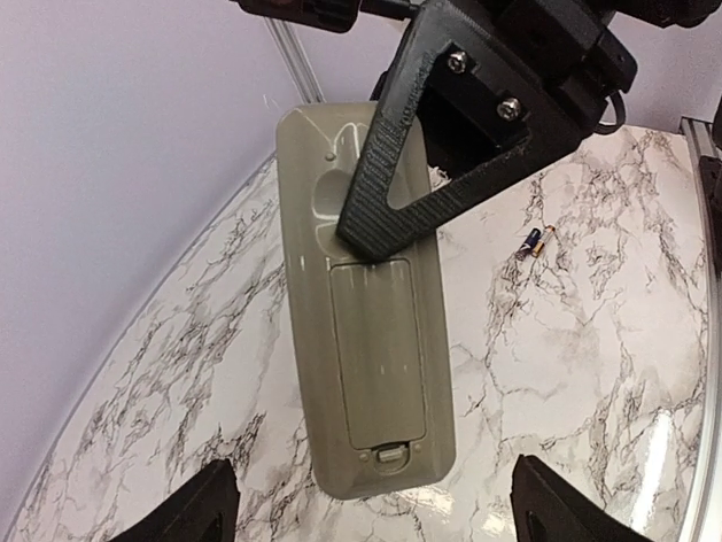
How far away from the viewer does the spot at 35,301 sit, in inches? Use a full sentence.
The range from the camera to the spot at 35,301 is 16.8 in.
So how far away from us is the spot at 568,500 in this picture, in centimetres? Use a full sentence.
The estimated depth of the spot at 568,500 from the camera is 6.3 cm.
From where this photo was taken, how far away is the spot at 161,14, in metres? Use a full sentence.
The spot at 161,14 has a depth from the camera of 0.486 m.
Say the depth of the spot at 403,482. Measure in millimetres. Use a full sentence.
Relative to the camera, the spot at 403,482 sits at a depth of 112 mm.
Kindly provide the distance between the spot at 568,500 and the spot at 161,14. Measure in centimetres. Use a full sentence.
Going straight from the spot at 568,500 to the spot at 161,14 covers 73.5 cm.
